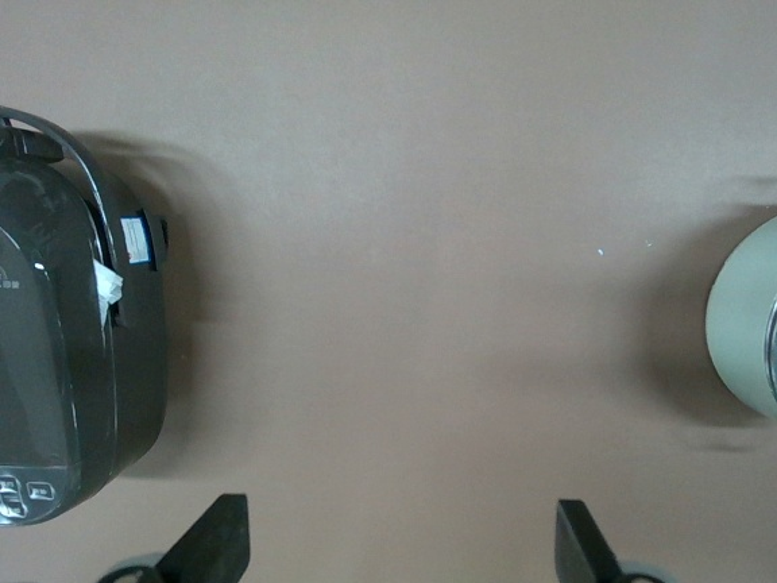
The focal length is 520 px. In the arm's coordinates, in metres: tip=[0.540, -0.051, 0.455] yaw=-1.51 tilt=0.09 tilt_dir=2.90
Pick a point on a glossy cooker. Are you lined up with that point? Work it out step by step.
Glossy cooker: at (66, 365)
Where the gripper would land: (437, 314)
Error right in the picture: about -0.311 m
Error up in the picture: about -0.011 m
Picture right, in the arm's axes = (cos(yaw), sin(yaw)) = (cos(-1.51), sin(-1.51)) = (0.061, -0.998)
Picture up, in the arm's axes = (-sin(yaw), cos(yaw)) = (0.998, 0.061)
Move = error right * picture right + error up * picture up = -0.311 * (0.061, -0.998) + (-0.011) * (0.998, 0.061) = (-0.030, 0.310) m
Target = tip + move = (0.540, -0.051) + (-0.030, 0.310) = (0.510, 0.259) m
Distance to move = sqrt((-0.030)^2 + 0.310^2) = 0.311 m
Lined up (within 0.02 m)? 0.311 >= 0.02, so no
